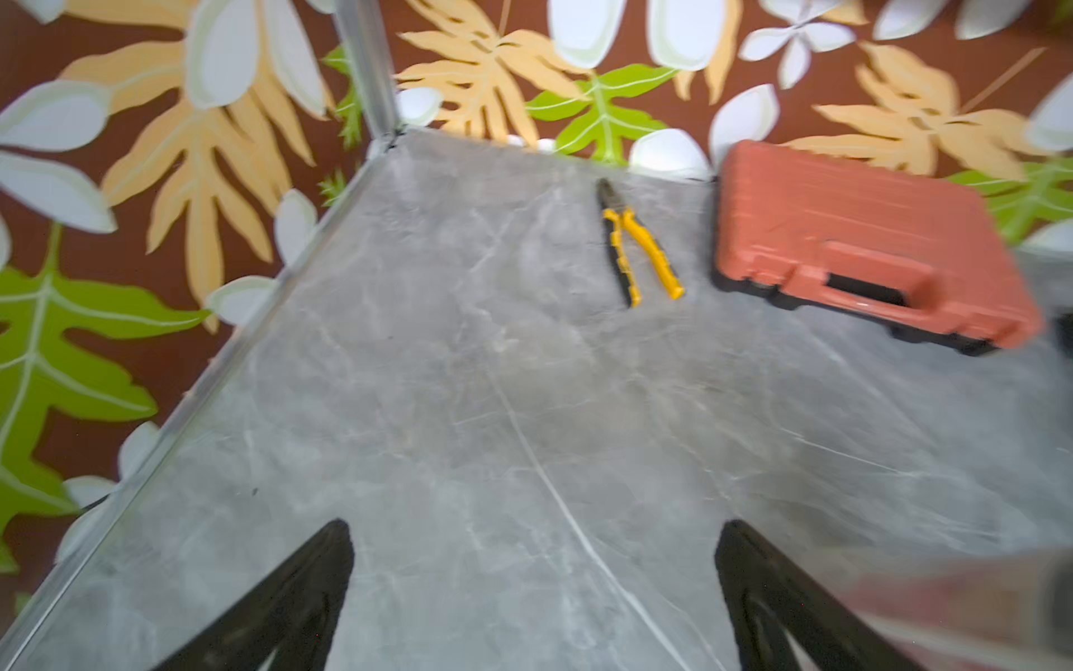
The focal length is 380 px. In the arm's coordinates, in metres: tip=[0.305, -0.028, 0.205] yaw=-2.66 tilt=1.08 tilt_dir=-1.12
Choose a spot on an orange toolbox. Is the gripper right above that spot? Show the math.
Orange toolbox: pixel (877, 243)
Where the gripper would land: (519, 589)
Gap right in the picture ≈ 0.338 m
Gap up in the picture ≈ 0.259 m
Picture right, in the arm's axes = (cos(yaw), sin(yaw)) = (cos(-2.66), sin(-2.66)) = (-0.886, -0.463)
Picture up, in the arm's axes = (-sin(yaw), cos(yaw)) = (0.463, -0.886)
Move = gap right × picture right + gap up × picture up = 0.338 × (-0.886, -0.463) + 0.259 × (0.463, -0.886) = (-0.180, -0.386) m
New position = tip + move = (0.305, -0.028) + (-0.180, -0.386) = (0.125, -0.414) m
Length of the move = √((-0.180)² + (-0.386)²) = 0.426 m
Lined up (within 0.02 m)? 0.426 ≥ 0.02, so no
